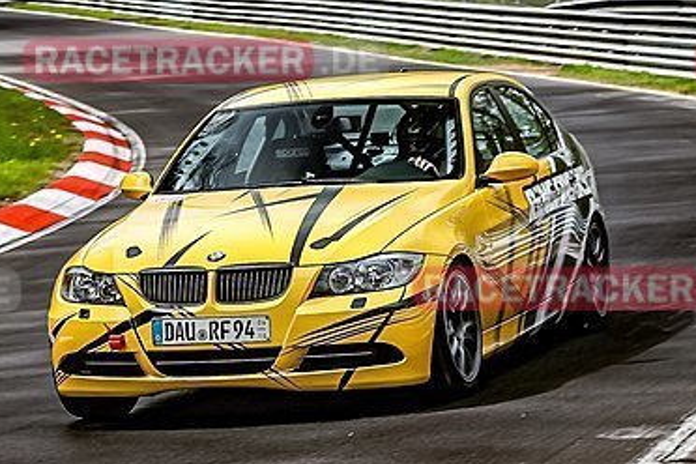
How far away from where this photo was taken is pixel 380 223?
30.8ft

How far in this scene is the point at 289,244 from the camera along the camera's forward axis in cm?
925

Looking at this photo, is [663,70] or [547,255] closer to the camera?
[547,255]

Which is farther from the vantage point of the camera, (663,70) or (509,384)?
(663,70)

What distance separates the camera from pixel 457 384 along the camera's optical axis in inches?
372

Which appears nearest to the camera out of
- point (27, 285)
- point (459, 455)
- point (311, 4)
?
point (459, 455)

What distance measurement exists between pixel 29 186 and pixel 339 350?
12344mm

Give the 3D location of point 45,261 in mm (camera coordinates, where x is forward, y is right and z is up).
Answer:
(16077, -2338, -221)

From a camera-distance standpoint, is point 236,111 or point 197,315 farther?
point 236,111

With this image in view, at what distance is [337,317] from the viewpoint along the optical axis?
9057 millimetres

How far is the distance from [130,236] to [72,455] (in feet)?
4.19

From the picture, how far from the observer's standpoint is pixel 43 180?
21.4 meters

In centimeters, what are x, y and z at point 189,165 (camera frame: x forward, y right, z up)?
(1063, -80, 34)

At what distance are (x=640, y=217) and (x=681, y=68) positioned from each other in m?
13.8

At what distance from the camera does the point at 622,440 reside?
840cm

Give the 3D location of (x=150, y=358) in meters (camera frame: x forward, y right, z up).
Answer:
(9.26, -0.88, -0.56)

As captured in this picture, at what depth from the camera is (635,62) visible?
3029 cm

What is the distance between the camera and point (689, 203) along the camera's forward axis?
16.5 m

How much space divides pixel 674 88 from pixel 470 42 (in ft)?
23.1

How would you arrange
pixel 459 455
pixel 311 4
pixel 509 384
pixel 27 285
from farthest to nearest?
pixel 311 4 > pixel 27 285 > pixel 509 384 > pixel 459 455

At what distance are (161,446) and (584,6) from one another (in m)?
24.2

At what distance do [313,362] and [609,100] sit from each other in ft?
58.0

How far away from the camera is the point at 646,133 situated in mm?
22207
